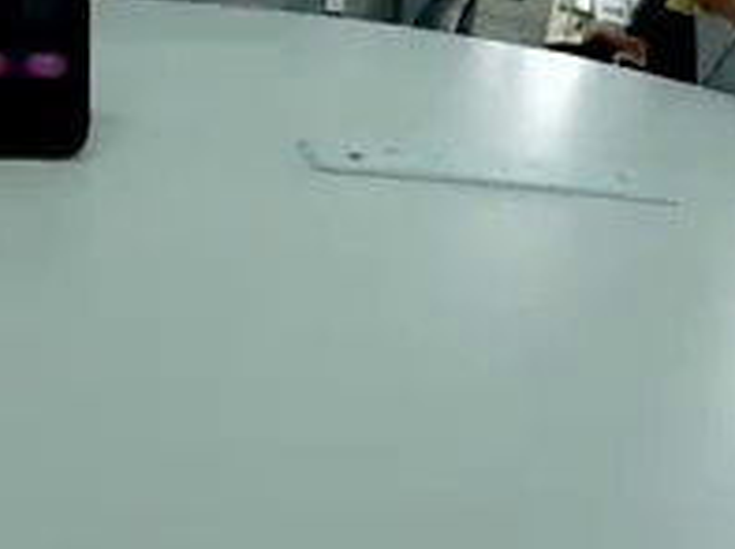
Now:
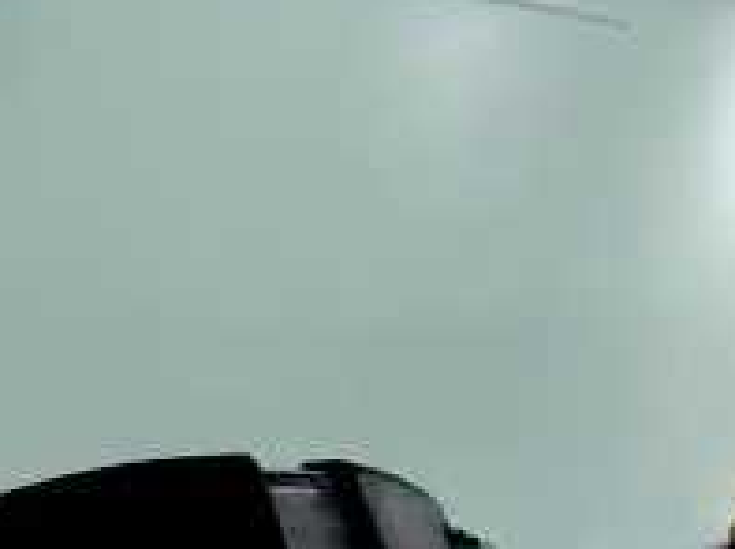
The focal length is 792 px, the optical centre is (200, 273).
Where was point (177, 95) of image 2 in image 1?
[243, 295]
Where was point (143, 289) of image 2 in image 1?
[208, 483]
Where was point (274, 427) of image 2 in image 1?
out of view
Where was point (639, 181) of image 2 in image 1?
[688, 359]
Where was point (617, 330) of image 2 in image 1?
[663, 509]
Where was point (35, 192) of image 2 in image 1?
[107, 388]
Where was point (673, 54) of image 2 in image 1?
[722, 225]
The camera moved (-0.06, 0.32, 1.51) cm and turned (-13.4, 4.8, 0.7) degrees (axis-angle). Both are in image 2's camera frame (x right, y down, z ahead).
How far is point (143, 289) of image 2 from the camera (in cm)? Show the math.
Same point in image 1: (208, 483)
Lens distortion: small
Without the rotation = (208, 483) rotated by (13.4, -4.8, -0.7) degrees = (143, 294)
Parallax in y = 294 − 289 = 5 px, too small to triangulate
Estimated depth ≈ 22.8 cm
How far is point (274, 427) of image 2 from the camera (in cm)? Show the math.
Same point in image 1: out of view, so can't triangulate
Estimated depth ≈ 19.7 cm
